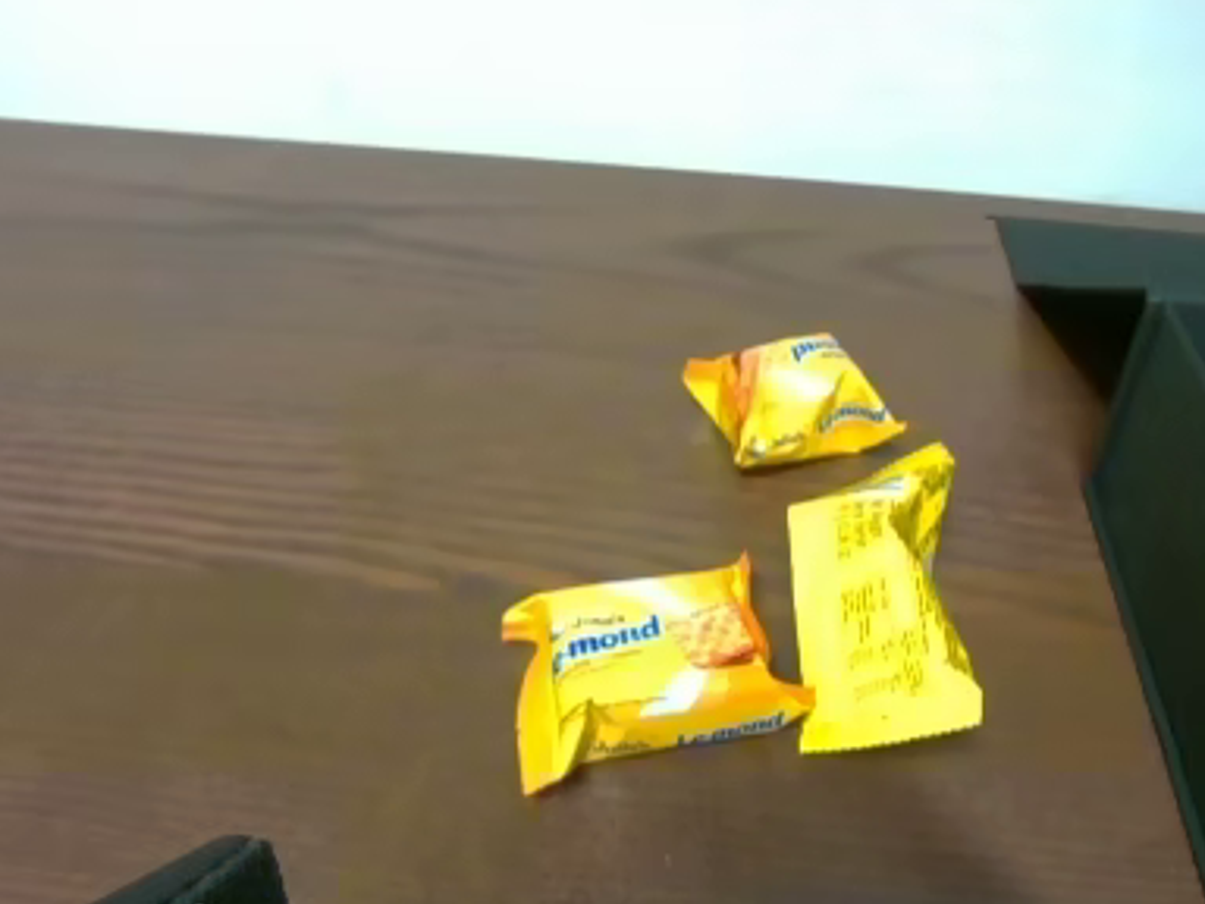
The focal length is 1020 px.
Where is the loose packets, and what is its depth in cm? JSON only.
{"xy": [654, 667], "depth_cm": 27.6}
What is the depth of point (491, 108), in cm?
58.6
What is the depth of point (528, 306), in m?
0.466
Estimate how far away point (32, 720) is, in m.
0.281
